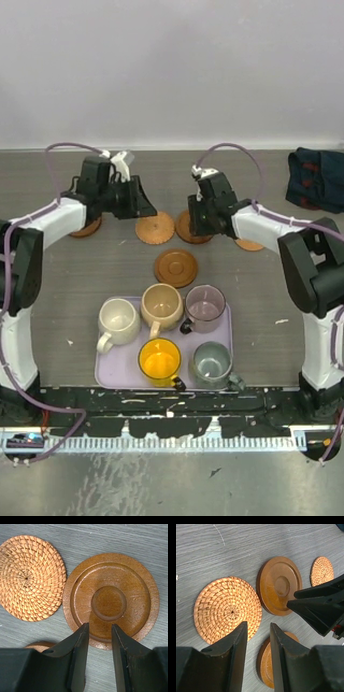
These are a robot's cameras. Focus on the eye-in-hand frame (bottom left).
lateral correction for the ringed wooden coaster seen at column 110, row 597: right
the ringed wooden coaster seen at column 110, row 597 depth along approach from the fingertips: 3 centimeters
